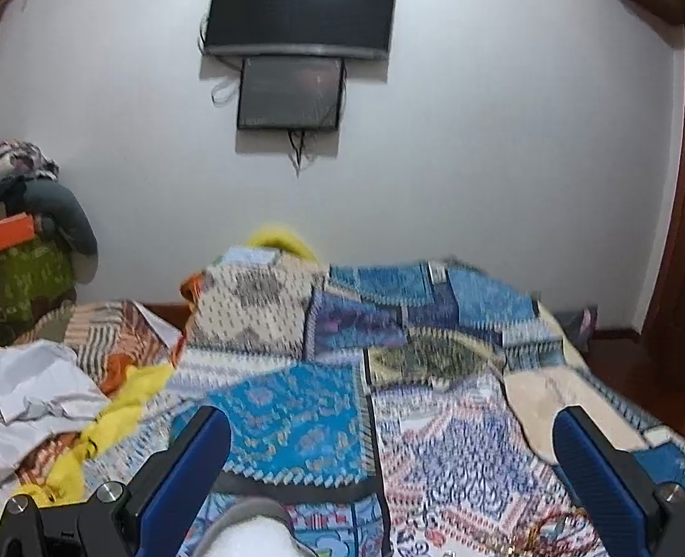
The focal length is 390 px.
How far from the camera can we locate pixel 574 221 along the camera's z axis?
1677 mm

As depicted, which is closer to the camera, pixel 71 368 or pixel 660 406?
pixel 71 368

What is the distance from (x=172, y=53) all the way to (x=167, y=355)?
1.22 m

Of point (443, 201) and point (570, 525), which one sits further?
point (443, 201)

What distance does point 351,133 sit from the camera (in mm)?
1494

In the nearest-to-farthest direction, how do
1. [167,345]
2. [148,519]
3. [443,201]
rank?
[148,519] < [167,345] < [443,201]

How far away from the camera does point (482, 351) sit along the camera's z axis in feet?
2.08

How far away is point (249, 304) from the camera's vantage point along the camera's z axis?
0.73 m

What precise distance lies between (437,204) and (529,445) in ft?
4.54

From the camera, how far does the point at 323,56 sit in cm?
133.0

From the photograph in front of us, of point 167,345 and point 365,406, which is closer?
point 365,406

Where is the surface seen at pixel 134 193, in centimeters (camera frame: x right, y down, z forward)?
(-91.4, -37.6, 149.1)

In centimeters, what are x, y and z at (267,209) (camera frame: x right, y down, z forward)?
(-31.6, -28.7, 157.3)

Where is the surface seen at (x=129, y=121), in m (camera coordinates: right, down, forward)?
(-0.932, -0.678, 1.388)

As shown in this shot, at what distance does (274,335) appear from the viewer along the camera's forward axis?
695 millimetres

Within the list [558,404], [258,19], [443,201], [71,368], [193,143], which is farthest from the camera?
[443,201]

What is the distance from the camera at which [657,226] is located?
170.9 centimetres

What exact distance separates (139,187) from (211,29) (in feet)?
2.36

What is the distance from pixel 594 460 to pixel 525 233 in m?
1.82

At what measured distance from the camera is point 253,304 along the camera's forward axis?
0.73 meters

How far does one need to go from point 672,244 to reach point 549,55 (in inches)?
49.40

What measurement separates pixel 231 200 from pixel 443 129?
92.9 centimetres

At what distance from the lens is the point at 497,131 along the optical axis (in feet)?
4.98
